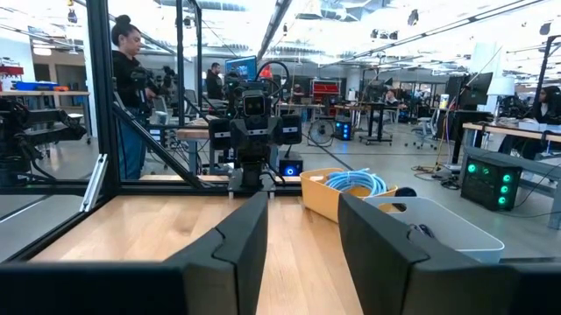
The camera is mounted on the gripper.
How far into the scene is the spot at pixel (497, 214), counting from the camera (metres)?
2.865
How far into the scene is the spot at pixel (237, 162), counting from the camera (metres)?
0.752
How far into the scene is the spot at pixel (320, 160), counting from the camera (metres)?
4.412
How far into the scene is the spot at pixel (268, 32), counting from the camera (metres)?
4.912
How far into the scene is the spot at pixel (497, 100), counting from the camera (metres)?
3.394
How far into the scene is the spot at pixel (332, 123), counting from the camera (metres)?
5.783
